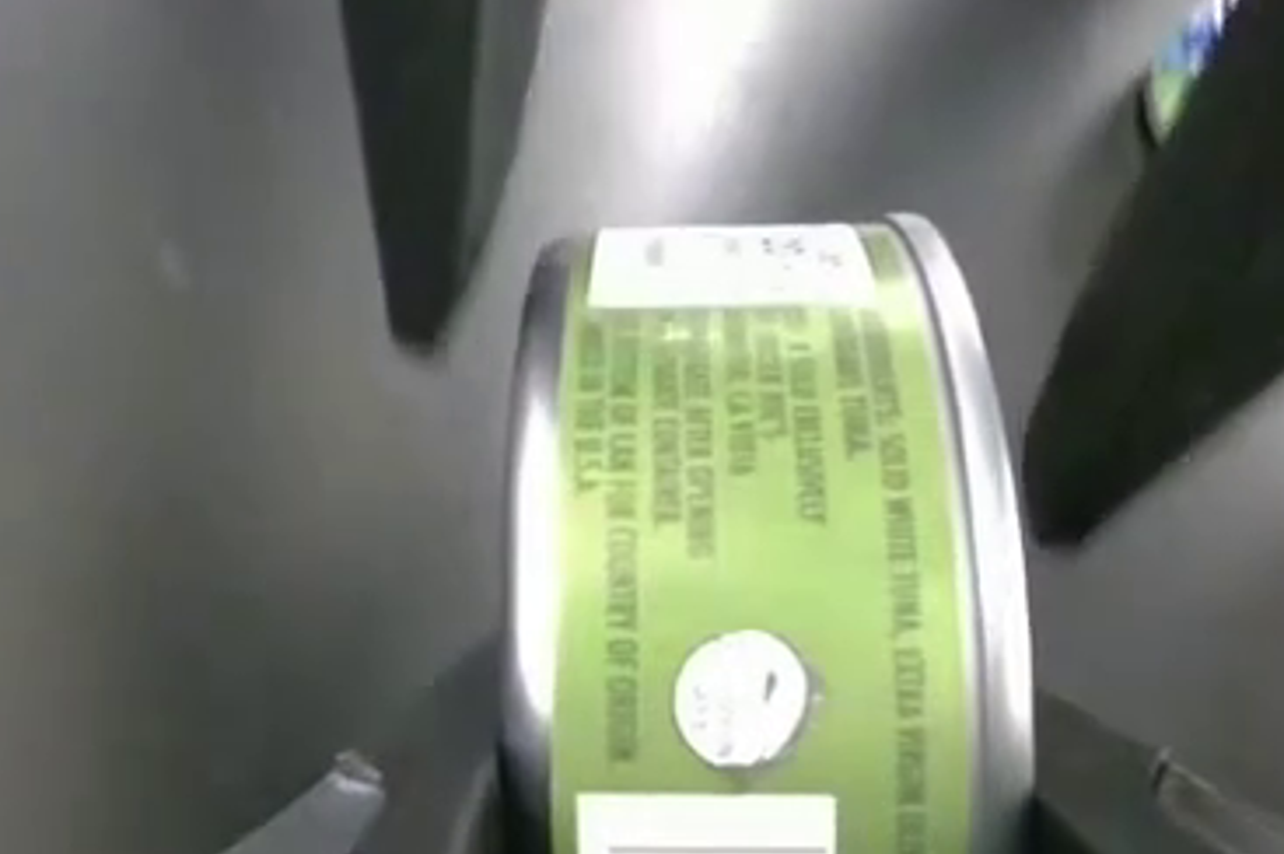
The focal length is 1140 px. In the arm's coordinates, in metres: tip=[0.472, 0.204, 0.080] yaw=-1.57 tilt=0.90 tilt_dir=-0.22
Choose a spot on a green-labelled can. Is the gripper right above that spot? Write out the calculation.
Green-labelled can: pixel (760, 719)
Going straight down, the gripper lands at: (704, 666)
Error right in the image ≈ -0.010 m (measured in the arm's xy plane; from this camera angle, the point appears right of the landing spot)
Error up in the image ≈ -0.016 m
Image right, in the arm's axes = (cos(yaw), sin(yaw)) = (cos(-1.57), sin(-1.57)) = (0.001, -1.000)
Image up, in the arm's axes = (-sin(yaw), cos(yaw)) = (1.000, 0.001)
Move = error right * image right + error up * image up = -0.010 * (0.001, -1.000) + (-0.016) * (1.000, 0.001) = (-0.016, 0.010) m
New position = tip + move = (0.472, 0.204) + (-0.016, 0.010) = (0.456, 0.214) m
Distance to move = sqrt((-0.016)^2 + 0.010^2) = 0.019 m
Lined up (within 0.02 m)? 0.019 < 0.02, so yes
